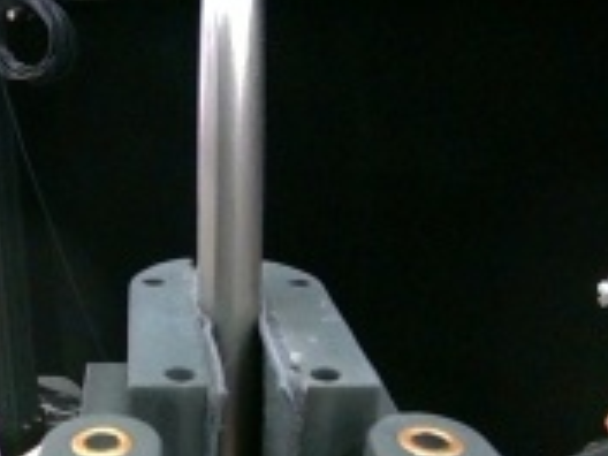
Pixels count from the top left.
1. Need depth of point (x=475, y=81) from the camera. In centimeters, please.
115
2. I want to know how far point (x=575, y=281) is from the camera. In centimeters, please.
117
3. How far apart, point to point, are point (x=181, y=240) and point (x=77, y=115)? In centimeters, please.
32
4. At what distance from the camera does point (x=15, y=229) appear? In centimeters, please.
150
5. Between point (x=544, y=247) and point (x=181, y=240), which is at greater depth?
point (x=181, y=240)
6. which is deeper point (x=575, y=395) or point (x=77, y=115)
point (x=77, y=115)
